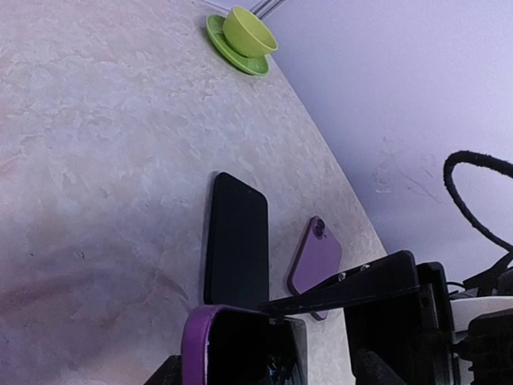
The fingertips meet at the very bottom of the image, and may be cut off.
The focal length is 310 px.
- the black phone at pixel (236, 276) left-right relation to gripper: left
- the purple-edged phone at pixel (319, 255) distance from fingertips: 31.6 cm
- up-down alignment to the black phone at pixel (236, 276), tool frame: down by 8.5 cm
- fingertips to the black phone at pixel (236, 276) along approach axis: 16.3 cm
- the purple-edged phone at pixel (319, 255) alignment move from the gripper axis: right by 6.6 cm and down by 13.9 cm
